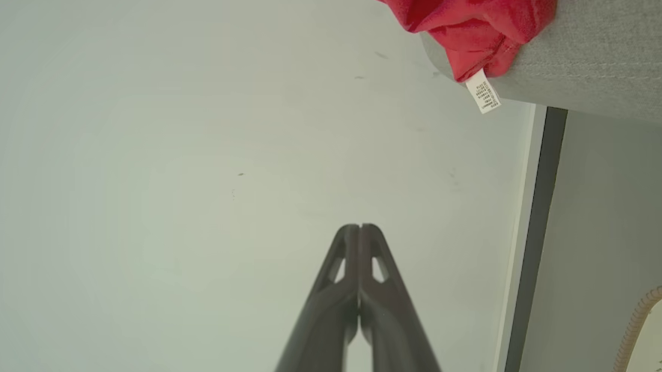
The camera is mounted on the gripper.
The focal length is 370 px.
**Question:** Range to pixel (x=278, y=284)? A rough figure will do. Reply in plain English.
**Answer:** The distance from the camera to pixel (x=278, y=284) is 72 cm.

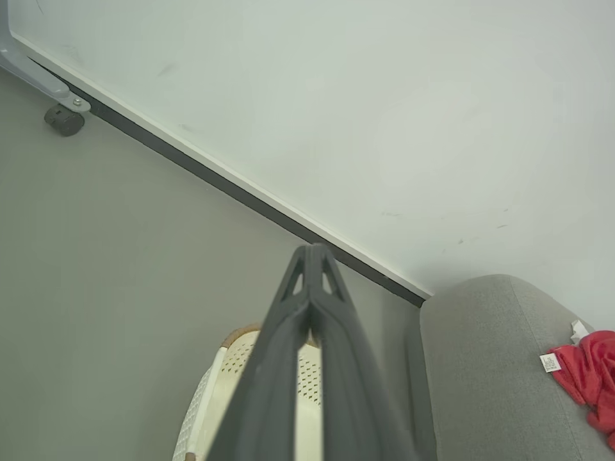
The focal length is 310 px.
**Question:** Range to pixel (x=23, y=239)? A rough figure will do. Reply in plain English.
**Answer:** The distance from the camera to pixel (x=23, y=239) is 46 cm.

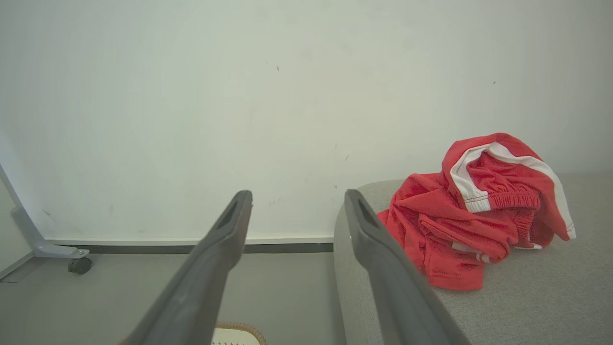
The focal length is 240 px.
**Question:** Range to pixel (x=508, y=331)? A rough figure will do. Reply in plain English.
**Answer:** The distance from the camera to pixel (x=508, y=331) is 21 cm.

